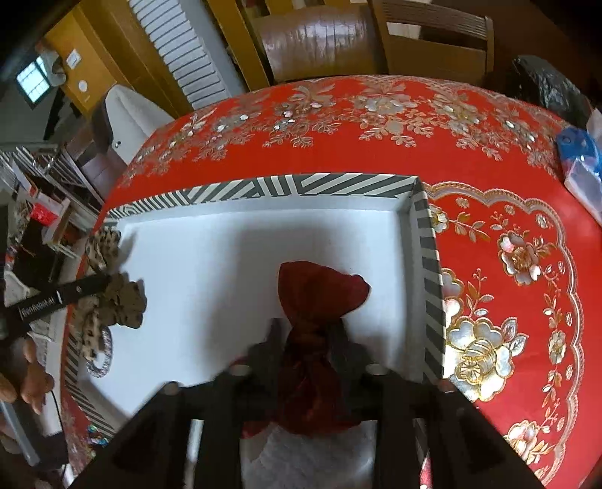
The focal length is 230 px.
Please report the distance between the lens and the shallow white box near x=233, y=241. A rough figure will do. 7 inches
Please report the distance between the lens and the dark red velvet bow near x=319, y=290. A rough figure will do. 5 inches
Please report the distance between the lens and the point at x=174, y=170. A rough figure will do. 10 inches
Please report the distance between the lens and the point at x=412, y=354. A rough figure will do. 4 inches
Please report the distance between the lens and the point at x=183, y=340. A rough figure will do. 6 inches
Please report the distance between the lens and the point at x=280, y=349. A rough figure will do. 4 inches
